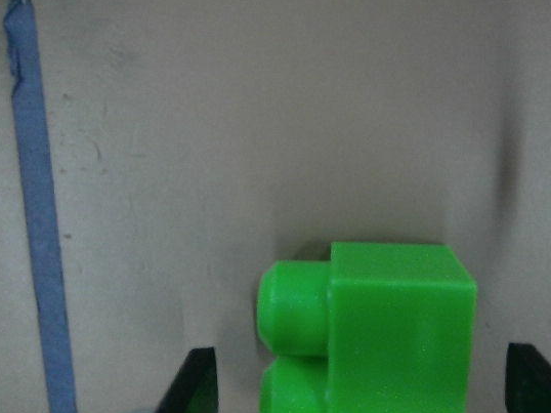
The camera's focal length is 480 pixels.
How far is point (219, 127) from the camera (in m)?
0.146
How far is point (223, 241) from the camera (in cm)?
15.4
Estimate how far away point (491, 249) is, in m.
0.153
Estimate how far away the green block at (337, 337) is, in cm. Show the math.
Actual size ~ 5.6 cm
Edge pixels: (261, 337), (470, 337)
Apparent size = 470 - 261 = 209 px
Distance = focal length * actual size / apparent size = 480 * 5.6 / 209 = 12.9 cm
